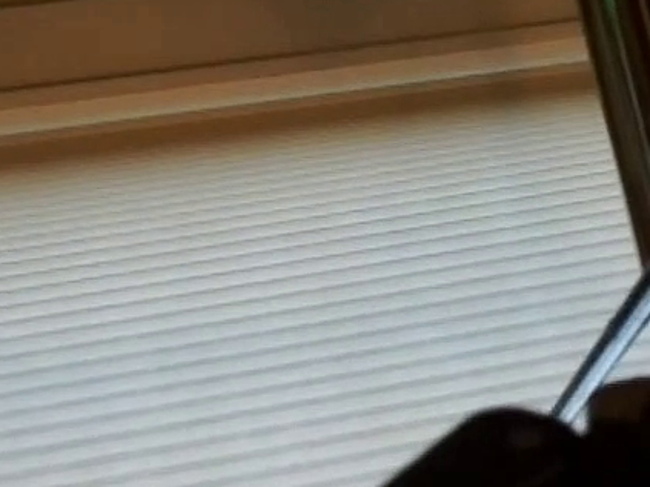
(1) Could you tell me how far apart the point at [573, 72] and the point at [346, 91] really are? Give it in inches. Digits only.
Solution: 10.1
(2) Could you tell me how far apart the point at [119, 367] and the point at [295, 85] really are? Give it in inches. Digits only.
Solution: 14.0
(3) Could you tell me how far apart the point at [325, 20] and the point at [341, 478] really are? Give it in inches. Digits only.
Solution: 21.1
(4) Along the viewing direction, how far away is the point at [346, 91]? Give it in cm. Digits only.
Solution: 128.5
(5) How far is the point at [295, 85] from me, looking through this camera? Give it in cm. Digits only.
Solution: 128.2
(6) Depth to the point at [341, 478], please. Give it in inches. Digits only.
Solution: 43.9
